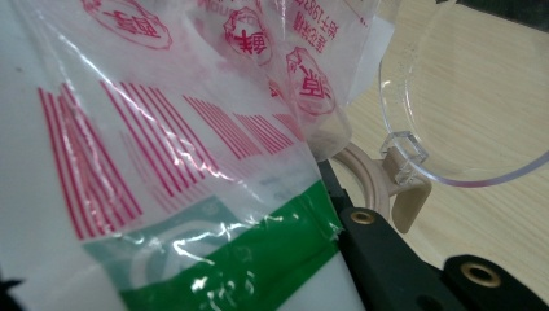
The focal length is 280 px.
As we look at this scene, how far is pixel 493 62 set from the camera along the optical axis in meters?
0.330

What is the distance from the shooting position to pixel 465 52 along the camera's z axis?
1.139ft

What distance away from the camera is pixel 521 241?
19.6cm

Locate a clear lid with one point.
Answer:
[473,103]

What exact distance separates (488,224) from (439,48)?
247 millimetres

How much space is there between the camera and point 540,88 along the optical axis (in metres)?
0.295

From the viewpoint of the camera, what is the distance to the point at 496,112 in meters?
0.278

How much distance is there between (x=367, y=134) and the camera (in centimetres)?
27.1

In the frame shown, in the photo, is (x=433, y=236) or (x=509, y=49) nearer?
(x=433, y=236)

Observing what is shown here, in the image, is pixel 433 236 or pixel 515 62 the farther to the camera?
pixel 515 62

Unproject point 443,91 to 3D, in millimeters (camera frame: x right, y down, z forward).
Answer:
(185, -71, 304)

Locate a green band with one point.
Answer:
(246, 266)

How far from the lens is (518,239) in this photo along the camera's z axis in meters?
0.198

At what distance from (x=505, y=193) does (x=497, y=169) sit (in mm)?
24

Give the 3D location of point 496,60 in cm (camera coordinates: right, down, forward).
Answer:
(26.6, -11.4, 33.3)

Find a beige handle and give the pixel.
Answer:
(404,205)

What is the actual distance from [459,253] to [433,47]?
27.7 centimetres

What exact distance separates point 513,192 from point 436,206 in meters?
0.064

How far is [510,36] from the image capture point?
14.30 inches

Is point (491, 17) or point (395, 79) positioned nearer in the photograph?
point (395, 79)
